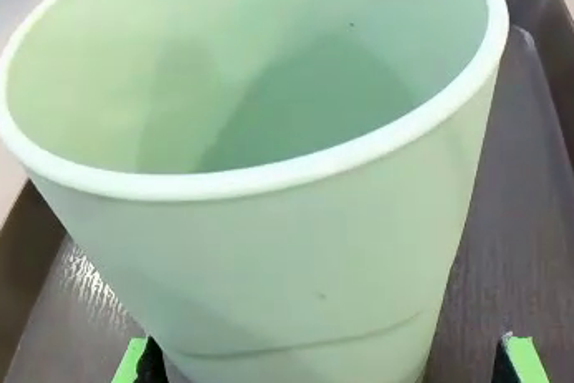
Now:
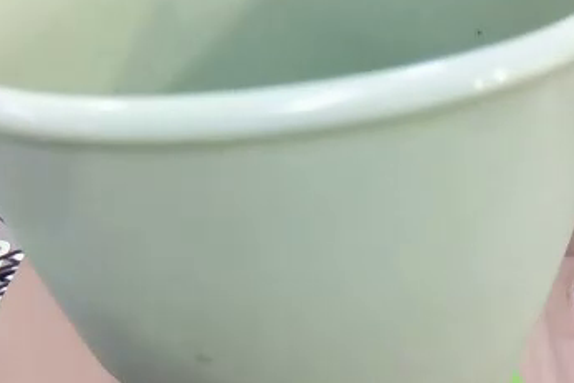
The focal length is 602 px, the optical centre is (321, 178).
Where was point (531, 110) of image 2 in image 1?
moved
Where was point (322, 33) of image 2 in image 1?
out of view
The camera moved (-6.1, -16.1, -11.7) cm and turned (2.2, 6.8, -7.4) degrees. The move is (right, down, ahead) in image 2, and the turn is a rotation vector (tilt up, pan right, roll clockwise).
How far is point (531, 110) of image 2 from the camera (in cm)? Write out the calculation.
Match in image 1: it moved, so can't triangulate
Depth by eye ≈ 5.2 cm
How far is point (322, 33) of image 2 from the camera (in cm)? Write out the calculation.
Match in image 1: out of view, so can't triangulate
Depth by eye ≈ 11.9 cm
